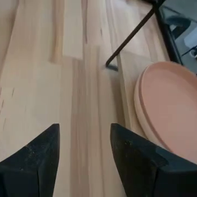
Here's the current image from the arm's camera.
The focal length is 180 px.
Tell me whether the tan plate at x=184, y=114 is left or right of the end effector.

I'm going with right.

If we only count the gripper's forward direction, how far is the tan plate at x=184, y=114 from the fingertips (centimeters)? No need to be exact.

Approximately 18 centimetres.

